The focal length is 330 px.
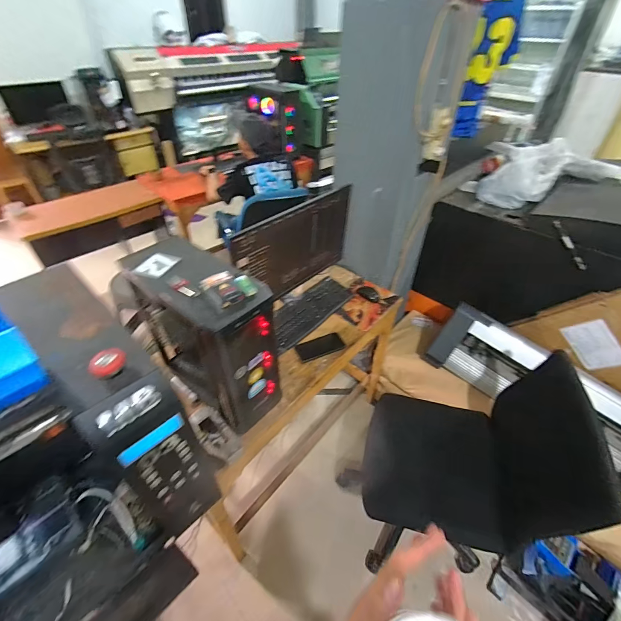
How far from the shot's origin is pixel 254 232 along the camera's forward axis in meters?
0.97

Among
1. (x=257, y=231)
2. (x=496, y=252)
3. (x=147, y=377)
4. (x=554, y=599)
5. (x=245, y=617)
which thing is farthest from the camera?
(x=496, y=252)

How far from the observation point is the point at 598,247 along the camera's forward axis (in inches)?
49.92

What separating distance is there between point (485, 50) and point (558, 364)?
50.19 inches

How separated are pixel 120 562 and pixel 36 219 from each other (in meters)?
2.30

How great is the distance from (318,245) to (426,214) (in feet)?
1.74

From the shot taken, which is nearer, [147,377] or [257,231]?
[147,377]

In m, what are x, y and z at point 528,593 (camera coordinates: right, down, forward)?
(0.804, 1.048, 1.212)

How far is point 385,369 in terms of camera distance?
5.599 feet

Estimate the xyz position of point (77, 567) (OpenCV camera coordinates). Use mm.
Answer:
(-442, 489, 618)

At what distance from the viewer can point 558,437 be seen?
101.1cm

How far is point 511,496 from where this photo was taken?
1.13m

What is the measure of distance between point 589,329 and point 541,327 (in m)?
0.19

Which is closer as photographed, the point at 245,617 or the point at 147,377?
the point at 147,377

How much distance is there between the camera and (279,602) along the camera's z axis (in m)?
1.28

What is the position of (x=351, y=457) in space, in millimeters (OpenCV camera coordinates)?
(200, 722, 1609)

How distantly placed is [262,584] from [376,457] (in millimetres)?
677

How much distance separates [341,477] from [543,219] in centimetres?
143.9

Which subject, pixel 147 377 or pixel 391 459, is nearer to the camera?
pixel 147 377

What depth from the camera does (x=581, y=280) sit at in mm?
1352

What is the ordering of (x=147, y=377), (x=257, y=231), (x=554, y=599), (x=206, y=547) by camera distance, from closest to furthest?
(x=147, y=377) → (x=257, y=231) → (x=554, y=599) → (x=206, y=547)

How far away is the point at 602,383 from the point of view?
1.35 metres

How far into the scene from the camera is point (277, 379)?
95.5 centimetres
